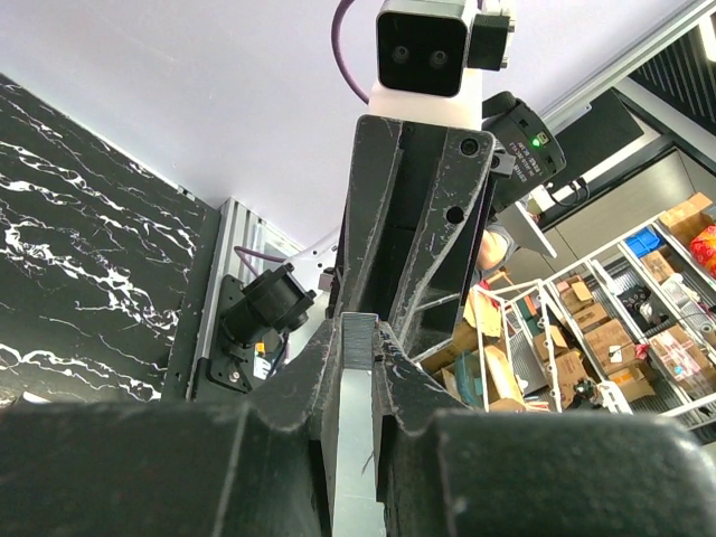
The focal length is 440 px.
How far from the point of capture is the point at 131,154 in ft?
2.325

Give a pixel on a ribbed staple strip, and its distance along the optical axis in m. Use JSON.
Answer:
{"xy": [358, 341], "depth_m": 0.150}

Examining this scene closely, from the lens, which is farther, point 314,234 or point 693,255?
point 693,255

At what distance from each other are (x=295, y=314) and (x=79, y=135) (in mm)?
426

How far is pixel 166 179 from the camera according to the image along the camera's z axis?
0.755m

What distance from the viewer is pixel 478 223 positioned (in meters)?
0.220

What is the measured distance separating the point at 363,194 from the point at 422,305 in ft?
0.185

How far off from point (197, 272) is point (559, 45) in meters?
0.707

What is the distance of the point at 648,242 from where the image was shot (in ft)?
10.552

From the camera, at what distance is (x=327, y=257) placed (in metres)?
0.591

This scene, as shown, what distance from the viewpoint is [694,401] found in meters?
2.784

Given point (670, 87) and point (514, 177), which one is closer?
point (514, 177)

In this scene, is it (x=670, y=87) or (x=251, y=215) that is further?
(x=670, y=87)

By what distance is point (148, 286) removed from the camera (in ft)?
1.924

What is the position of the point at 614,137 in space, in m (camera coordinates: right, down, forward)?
(0.515, -0.274, 0.871)

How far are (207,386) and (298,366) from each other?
0.515 meters

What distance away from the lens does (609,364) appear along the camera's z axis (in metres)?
3.110

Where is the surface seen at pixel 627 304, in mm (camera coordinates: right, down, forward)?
(1971, 238, 3187)
